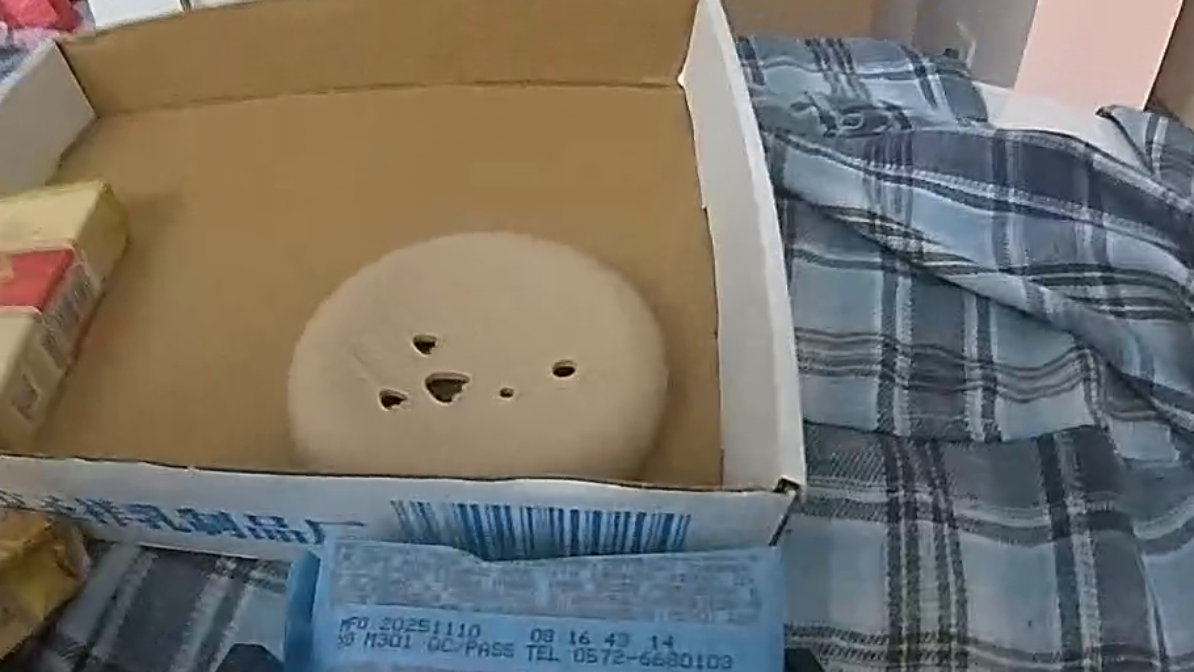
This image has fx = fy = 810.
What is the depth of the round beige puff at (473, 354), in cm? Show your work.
Physical span ≈ 7.9 cm
Edge pixels: (294, 353), (666, 356)
Span in the image = √((666 - 294)² + (356 - 353)²) = 372 px
Depth = focal length × physical span / span in the image = 810 × 7.9 / 372 = 17.2 cm
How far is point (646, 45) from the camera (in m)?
0.23
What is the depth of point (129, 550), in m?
0.16
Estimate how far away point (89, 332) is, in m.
0.20
